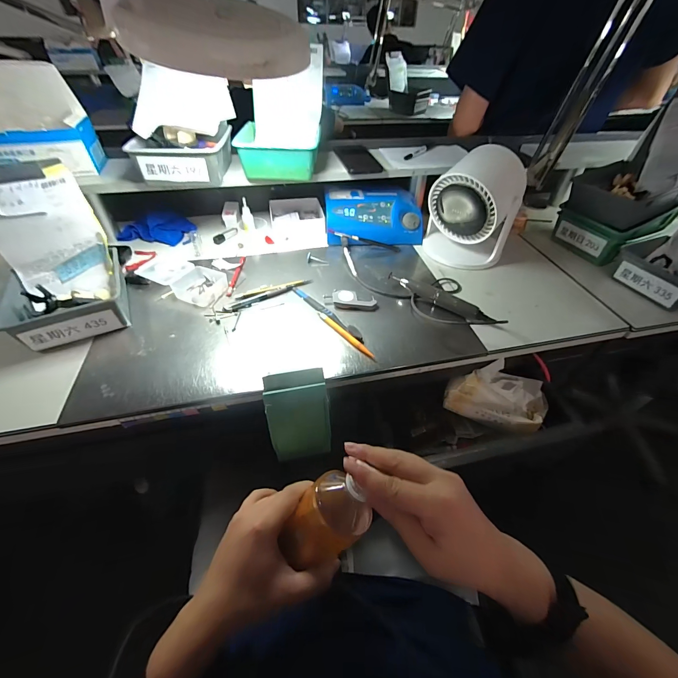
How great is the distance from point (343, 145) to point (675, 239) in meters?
0.781

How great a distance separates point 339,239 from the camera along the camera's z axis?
705 millimetres

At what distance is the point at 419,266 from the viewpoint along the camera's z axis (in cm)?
68.6

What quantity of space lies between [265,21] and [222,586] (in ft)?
2.055

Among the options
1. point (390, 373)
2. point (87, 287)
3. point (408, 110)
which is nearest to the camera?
point (390, 373)

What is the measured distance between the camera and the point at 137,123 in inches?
23.25

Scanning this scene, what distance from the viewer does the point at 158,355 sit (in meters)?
0.501

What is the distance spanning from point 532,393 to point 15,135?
3.473 feet

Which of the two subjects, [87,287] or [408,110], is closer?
[87,287]

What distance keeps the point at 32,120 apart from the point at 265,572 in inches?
34.37

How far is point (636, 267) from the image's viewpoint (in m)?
0.605

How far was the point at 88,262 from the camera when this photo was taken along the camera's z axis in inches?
22.42

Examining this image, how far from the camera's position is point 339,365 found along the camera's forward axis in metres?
0.484

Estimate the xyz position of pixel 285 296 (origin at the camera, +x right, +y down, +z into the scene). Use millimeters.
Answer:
(-100, -81, 597)

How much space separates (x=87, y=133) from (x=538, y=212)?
111.1cm

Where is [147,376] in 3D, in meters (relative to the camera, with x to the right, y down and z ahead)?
(-0.277, 0.054, 0.470)

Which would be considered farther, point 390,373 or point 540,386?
point 540,386

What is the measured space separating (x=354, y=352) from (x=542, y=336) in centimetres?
32.2

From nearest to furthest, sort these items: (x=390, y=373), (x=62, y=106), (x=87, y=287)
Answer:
(x=390, y=373)
(x=87, y=287)
(x=62, y=106)

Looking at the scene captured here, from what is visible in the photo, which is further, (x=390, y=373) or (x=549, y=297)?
(x=549, y=297)

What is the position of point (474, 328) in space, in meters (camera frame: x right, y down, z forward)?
(0.237, -0.019, 0.546)

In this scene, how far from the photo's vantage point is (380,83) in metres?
1.961

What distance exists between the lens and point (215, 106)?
2.182ft
